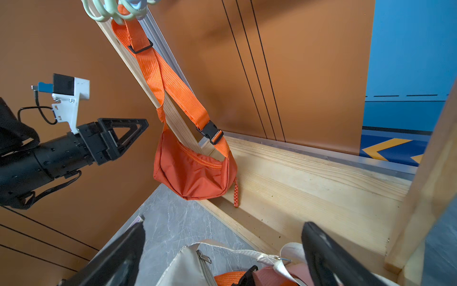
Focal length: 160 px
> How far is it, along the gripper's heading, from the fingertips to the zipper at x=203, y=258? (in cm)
approx. 7.0 centimeters
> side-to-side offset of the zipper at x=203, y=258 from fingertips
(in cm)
left: 2.9 centimeters
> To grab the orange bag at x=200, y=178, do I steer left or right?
left
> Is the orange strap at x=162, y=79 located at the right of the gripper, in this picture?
no
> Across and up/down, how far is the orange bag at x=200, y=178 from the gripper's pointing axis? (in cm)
left: 6.8 centimeters; down: 20.5 centimeters
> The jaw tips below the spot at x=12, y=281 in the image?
no
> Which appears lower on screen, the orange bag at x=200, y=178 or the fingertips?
the fingertips
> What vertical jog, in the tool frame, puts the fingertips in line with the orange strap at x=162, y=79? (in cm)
up: 4.2 centimeters
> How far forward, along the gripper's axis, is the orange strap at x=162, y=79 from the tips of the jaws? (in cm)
approx. 30.3 centimeters
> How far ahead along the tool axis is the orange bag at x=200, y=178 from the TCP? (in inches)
approx. 11.7 inches
